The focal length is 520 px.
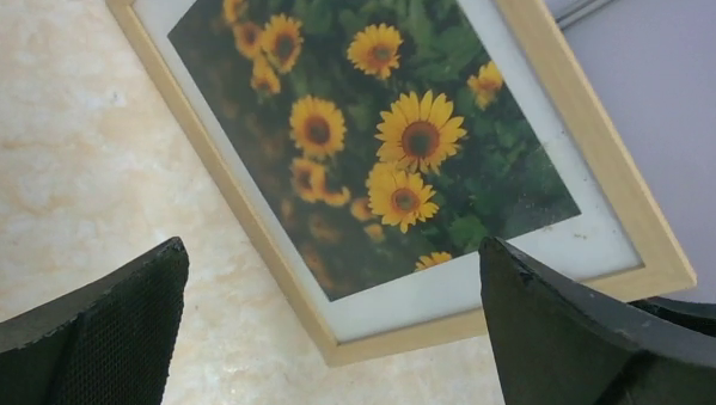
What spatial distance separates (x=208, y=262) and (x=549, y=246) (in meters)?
0.305

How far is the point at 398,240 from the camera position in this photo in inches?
16.99

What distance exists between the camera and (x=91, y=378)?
0.087 m

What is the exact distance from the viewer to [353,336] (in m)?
0.504

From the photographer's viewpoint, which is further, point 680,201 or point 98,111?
point 680,201

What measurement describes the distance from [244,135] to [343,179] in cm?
10.9

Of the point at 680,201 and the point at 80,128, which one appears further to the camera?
the point at 680,201

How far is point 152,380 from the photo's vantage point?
0.117 metres

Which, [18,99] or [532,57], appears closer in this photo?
[532,57]

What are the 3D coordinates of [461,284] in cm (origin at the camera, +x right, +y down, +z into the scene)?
(8.2, 6.5, 41.7)

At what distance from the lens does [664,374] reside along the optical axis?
70 mm

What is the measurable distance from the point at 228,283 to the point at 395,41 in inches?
11.07

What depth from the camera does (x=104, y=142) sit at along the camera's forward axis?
462mm

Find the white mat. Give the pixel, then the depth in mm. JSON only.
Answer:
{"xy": [392, 310], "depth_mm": 466}

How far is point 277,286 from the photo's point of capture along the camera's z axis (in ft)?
1.739

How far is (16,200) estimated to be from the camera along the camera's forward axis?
408mm

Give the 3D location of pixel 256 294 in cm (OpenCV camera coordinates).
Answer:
(-10.2, 9.1, 51.3)

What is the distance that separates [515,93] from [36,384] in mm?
317
